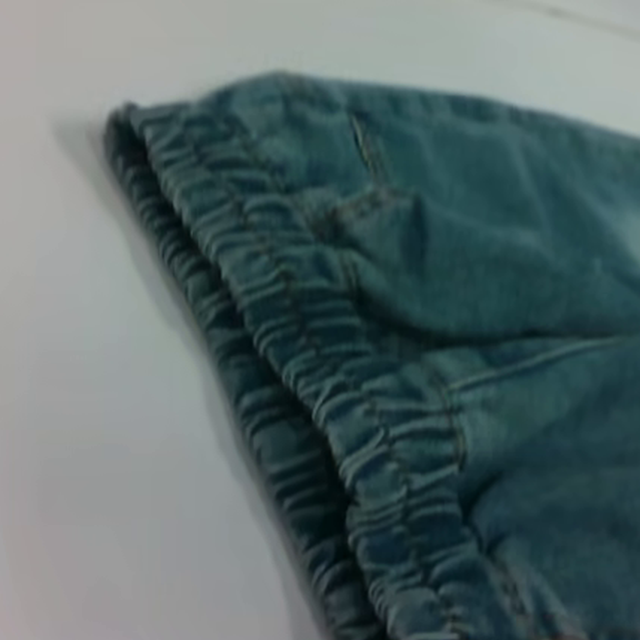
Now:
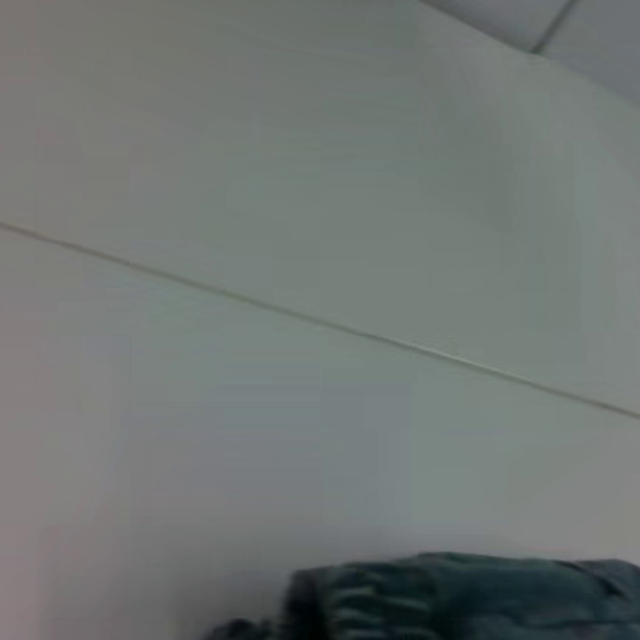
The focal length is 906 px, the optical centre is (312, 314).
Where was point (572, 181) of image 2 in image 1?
out of view
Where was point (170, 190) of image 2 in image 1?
out of view
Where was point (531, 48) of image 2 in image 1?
out of view
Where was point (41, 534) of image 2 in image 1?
out of view
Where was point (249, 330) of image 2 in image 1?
out of view
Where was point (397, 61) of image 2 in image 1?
out of view
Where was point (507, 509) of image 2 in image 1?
[333, 43]
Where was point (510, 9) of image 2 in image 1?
out of view
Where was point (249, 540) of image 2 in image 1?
[117, 55]
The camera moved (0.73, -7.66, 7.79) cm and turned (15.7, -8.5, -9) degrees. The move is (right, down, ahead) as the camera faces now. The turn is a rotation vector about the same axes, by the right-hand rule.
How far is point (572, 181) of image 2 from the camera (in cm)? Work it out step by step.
Same point in image 1: out of view, so can't triangulate
Depth ≈ 71.8 cm
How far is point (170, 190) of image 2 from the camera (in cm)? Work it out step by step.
Same point in image 1: out of view, so can't triangulate
Depth ≈ 40.7 cm
